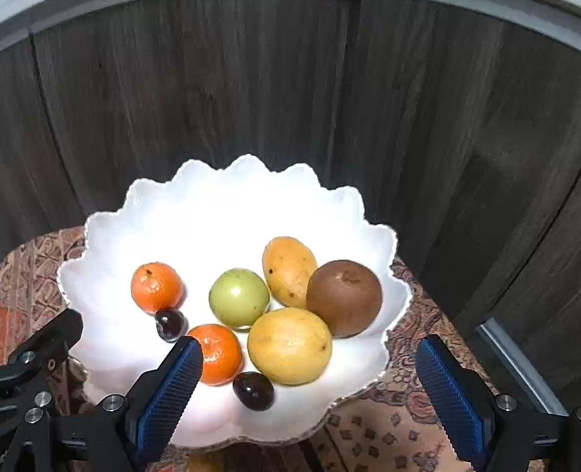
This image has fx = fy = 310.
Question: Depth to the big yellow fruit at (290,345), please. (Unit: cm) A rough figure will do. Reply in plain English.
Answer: About 19 cm.

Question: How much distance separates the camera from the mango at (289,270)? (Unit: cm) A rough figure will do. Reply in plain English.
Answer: Close to 26 cm.

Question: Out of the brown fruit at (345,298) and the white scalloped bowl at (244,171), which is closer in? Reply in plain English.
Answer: The brown fruit, by the look of it.

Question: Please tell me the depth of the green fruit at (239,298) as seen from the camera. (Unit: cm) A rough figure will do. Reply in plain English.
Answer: Around 23 cm.

